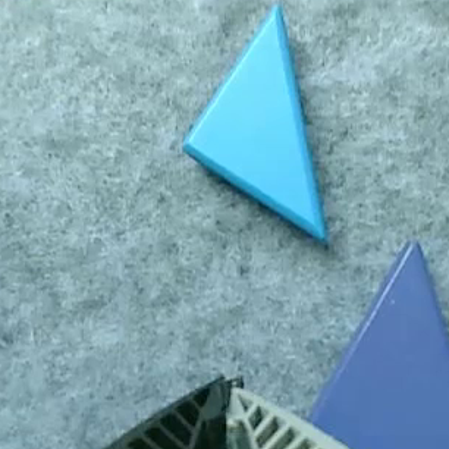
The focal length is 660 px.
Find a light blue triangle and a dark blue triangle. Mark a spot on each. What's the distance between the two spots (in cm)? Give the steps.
Light blue triangle: pixel (258, 125), depth: about 12.8 cm
Dark blue triangle: pixel (405, 385), depth: about 11.9 cm
Gap across the image: about 5.6 cm
Depth gap = 12.8 - 11.9 = 0.9 cm
Straight-line distance = sqrt(gap across the image^2 + depth gap^2) = sqrt(5.6^2 + 0.9^2) = 5.7 cm
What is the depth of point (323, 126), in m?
0.135
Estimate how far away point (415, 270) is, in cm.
12.1
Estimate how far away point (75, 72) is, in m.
0.147
